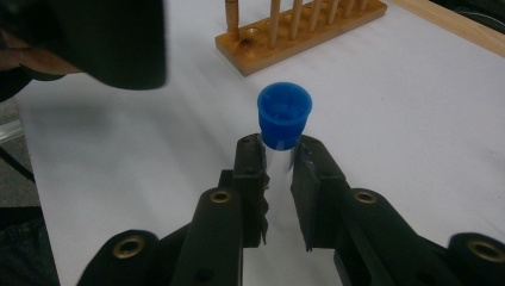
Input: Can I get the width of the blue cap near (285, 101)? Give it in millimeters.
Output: I'd say 14 mm.
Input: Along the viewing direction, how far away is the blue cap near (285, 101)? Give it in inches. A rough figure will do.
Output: It's 3 in away.
